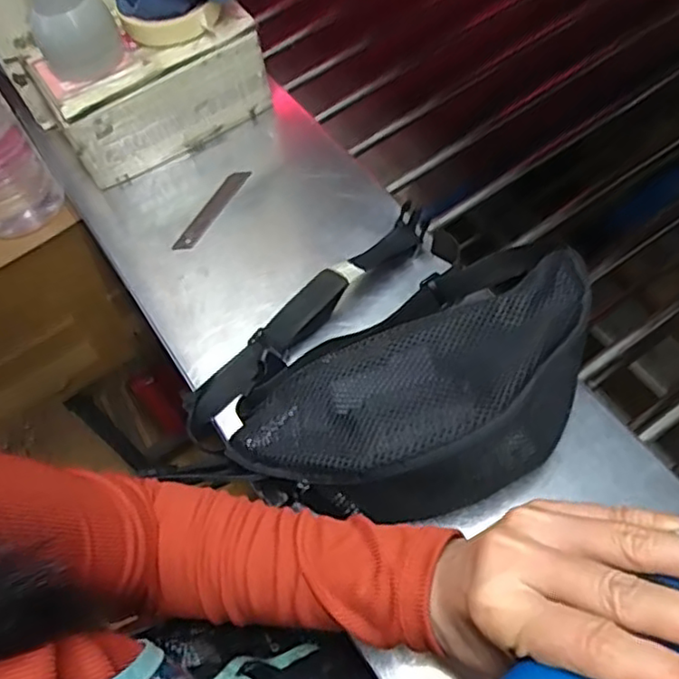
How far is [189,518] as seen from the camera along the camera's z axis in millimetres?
372

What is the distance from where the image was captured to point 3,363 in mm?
798

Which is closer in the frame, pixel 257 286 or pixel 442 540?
pixel 442 540

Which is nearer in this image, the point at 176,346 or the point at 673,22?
the point at 176,346

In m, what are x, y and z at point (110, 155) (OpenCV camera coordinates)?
(-0.209, -0.168, 0.588)

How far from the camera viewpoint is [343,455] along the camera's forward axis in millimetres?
385

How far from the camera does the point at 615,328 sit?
1.201 meters

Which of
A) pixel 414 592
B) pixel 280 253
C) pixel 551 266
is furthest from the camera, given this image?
pixel 280 253

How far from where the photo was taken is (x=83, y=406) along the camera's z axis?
1.030 metres

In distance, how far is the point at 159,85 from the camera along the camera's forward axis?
0.560 metres

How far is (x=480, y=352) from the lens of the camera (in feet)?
1.331

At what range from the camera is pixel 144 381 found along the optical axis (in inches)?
41.27

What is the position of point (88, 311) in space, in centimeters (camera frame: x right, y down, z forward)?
(-31.9, -3.5, 82.0)

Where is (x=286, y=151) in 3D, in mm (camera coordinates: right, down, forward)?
(-55, -197, 678)

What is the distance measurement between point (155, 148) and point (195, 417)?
0.278 m

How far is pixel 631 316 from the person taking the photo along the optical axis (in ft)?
3.943

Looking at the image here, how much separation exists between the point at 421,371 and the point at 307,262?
0.184 metres

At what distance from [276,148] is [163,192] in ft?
0.428

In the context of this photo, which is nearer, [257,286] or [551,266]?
[551,266]

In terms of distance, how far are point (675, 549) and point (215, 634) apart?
31.8cm

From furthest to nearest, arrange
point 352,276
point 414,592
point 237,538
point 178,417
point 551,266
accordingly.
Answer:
point 178,417, point 352,276, point 551,266, point 237,538, point 414,592

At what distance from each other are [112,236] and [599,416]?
1.438ft

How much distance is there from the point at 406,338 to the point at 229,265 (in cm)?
19.6
